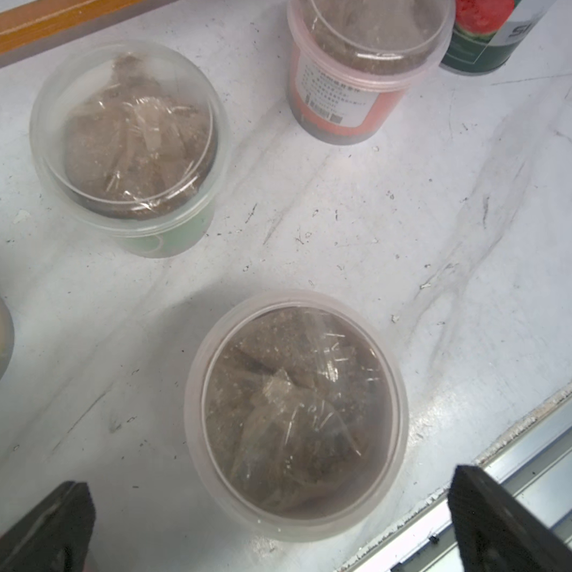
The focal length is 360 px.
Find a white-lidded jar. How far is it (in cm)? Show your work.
Location: (130, 134)
Endpoints: (44, 83), (217, 192)
Size in pixels = sqrt((217 - 44)^2 + (192 - 83)^2) = 204 px
Actual size ≈ 7.9 cm
Depth = focal length * actual size / size in pixels = 360 * 7.9 / 204 = 13.9 cm
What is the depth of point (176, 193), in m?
0.13
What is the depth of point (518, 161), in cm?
21.7
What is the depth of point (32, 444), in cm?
16.8
